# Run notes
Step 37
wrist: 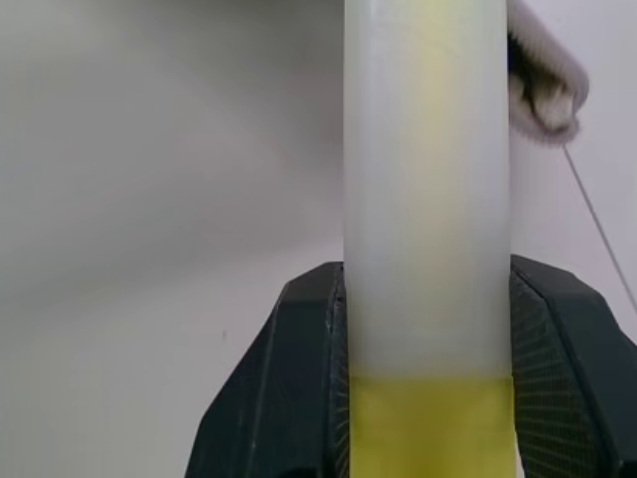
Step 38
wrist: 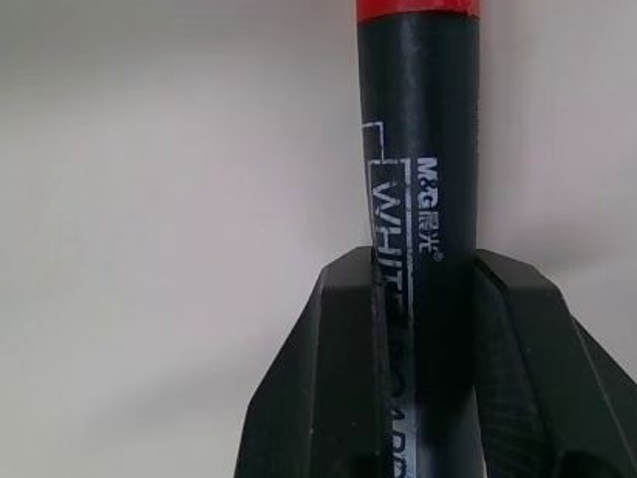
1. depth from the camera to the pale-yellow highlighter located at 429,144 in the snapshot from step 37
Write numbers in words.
Nine centimetres.
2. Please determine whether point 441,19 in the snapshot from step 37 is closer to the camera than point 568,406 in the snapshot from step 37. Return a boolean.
False
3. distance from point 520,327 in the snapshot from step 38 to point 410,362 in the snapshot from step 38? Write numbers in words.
Two centimetres.
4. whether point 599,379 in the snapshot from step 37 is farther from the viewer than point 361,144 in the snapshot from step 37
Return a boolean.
False
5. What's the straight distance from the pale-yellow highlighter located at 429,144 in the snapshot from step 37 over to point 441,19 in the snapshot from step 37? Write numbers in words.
Two centimetres.
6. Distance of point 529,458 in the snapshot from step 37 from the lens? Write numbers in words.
Eight centimetres.
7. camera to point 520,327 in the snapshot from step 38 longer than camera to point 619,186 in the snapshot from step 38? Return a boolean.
False
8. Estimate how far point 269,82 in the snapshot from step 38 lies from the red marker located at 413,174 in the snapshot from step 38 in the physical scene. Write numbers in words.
Three centimetres.
